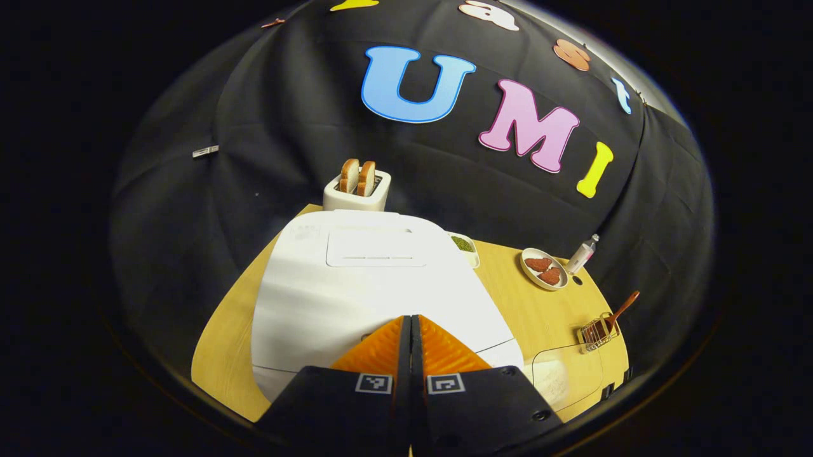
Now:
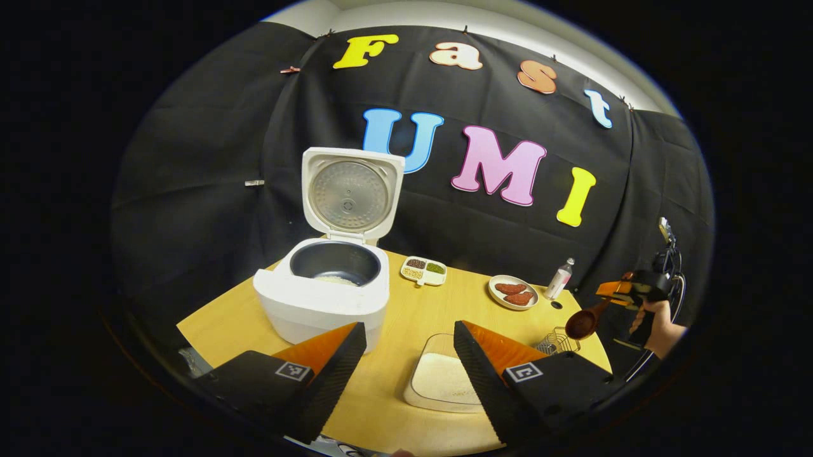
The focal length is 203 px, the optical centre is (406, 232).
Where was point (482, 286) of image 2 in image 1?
[513, 262]
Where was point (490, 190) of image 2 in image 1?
[521, 152]
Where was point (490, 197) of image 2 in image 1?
[519, 159]
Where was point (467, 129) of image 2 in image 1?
[503, 82]
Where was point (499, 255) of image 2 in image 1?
[519, 222]
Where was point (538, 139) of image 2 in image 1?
[572, 109]
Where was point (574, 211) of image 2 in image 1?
[592, 182]
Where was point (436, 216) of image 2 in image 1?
[457, 178]
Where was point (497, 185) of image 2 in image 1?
[529, 147]
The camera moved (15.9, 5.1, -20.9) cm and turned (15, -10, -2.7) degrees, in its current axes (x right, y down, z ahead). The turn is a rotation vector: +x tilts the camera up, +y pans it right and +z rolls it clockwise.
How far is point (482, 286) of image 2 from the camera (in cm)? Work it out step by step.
Same point in image 1: (513, 262)
Lens distortion: too large to triangulate
Estimated depth ≈ 68.5 cm
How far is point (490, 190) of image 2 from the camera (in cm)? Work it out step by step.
Same point in image 1: (521, 152)
Lens distortion: too large to triangulate
Estimated depth ≈ 74.5 cm
